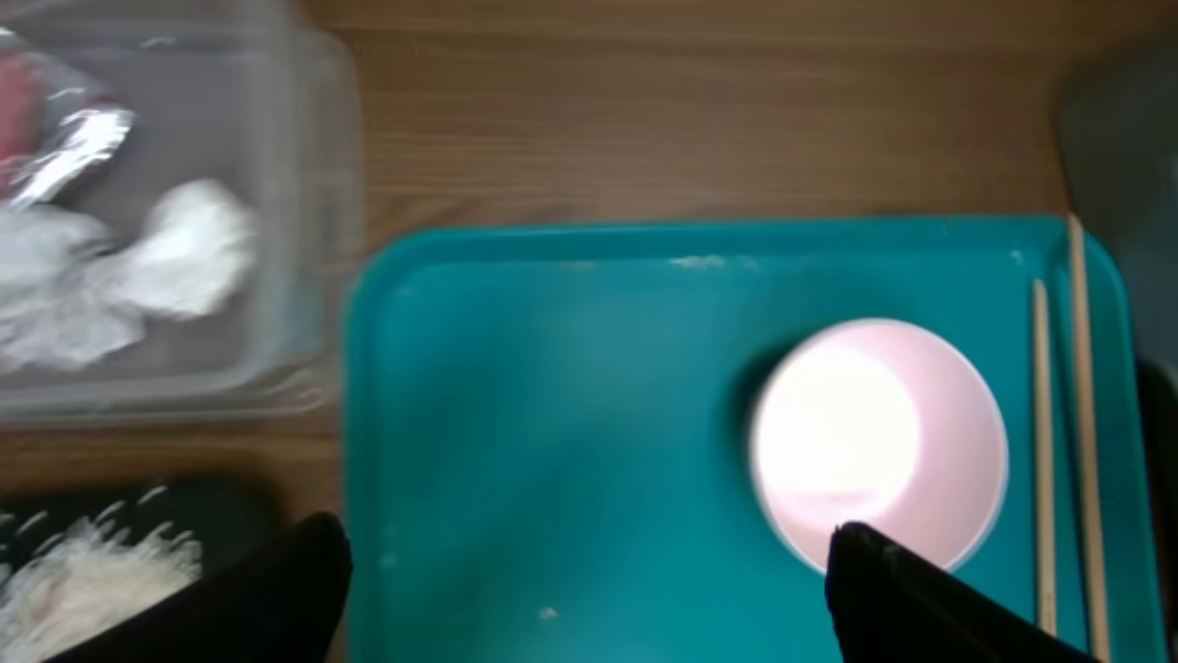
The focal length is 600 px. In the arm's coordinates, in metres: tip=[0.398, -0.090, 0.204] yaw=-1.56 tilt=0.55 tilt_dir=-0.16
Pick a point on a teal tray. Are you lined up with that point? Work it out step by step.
Teal tray: at (565, 350)
Going straight down, the gripper lands at: (545, 436)
Offset right in the image ≈ 0.009 m
Offset up in the image ≈ 0.043 m
Image right, in the arm's axes = (cos(yaw), sin(yaw)) = (cos(-1.56), sin(-1.56)) = (0.011, -1.000)
Image up, in the arm's axes = (-sin(yaw), cos(yaw)) = (1.000, 0.011)
Move = offset right · image right + offset up · image up = 0.009 · (0.011, -1.000) + 0.043 · (1.000, 0.011) = (0.043, -0.009) m
New position = tip + move = (0.398, -0.090) + (0.043, -0.009) = (0.441, -0.099) m
Length of the move = √(0.043² + (-0.009)²) = 0.044 m
Lined up (within 0.02 m)? 0.044 ≥ 0.02, so no
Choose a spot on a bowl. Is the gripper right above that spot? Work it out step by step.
Bowl: at (877, 444)
Going straight down, the gripper lands at: (545, 436)
Offset right in the image ≈ 0.177 m
Offset up in the image ≈ -0.005 m
Image right, in the arm's axes = (cos(yaw), sin(yaw)) = (cos(-1.56), sin(-1.56)) = (0.011, -1.000)
Image up, in the arm's axes = (-sin(yaw), cos(yaw)) = (1.000, 0.011)
Move = offset right · image right + offset up · image up = 0.177 · (0.011, -1.000) + (-0.005) · (1.000, 0.011) = (-0.003, -0.177) m
New position = tip + move = (0.398, -0.090) + (-0.003, -0.177) = (0.395, -0.267) m
Length of the move = √((-0.003)² + (-0.177)²) = 0.177 m
Lined up (within 0.02 m)? 0.177 ≥ 0.02, so no
